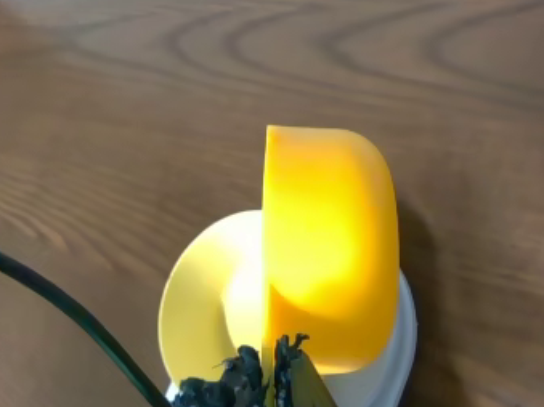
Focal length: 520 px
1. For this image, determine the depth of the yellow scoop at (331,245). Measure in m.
Estimated at 0.115 m.
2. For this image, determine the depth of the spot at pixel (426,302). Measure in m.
Estimated at 0.332 m.
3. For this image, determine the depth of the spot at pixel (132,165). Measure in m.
Estimated at 0.517 m.
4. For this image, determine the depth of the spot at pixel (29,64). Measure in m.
Estimated at 0.701 m.
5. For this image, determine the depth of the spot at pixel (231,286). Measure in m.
Estimated at 0.351 m.
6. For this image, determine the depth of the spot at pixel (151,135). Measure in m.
Estimated at 0.521 m.
